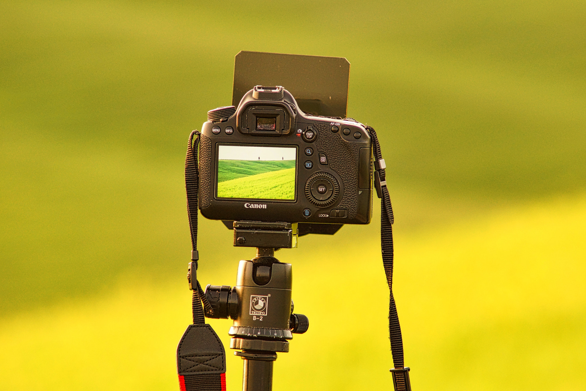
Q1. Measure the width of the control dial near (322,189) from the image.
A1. 2.9 cm

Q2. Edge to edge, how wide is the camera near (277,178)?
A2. 14.6 cm

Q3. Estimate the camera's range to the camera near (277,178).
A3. 68.6 cm

